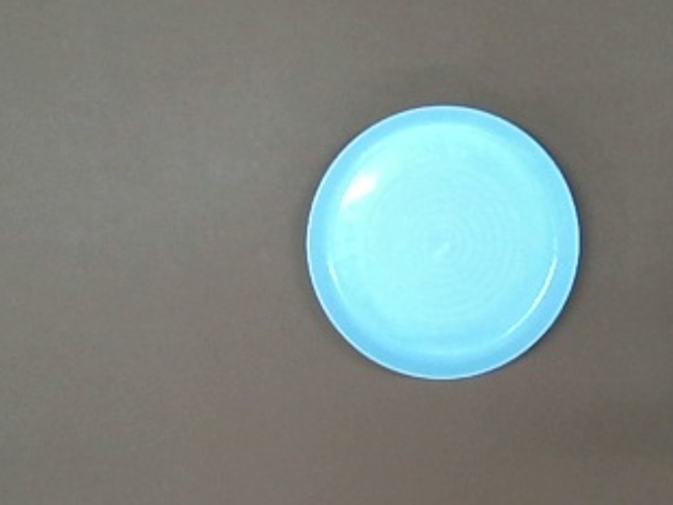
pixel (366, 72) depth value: 59 cm
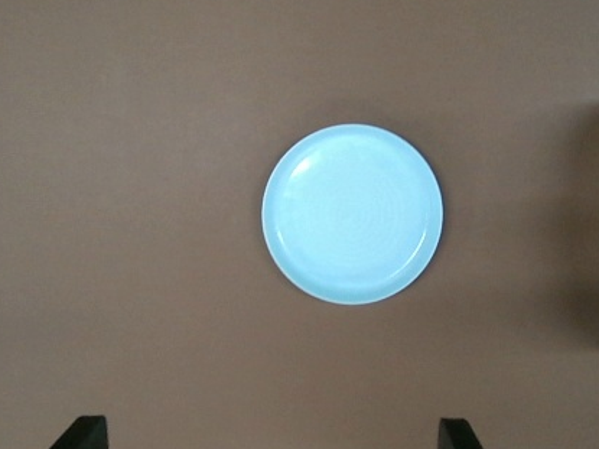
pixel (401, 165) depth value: 57 cm
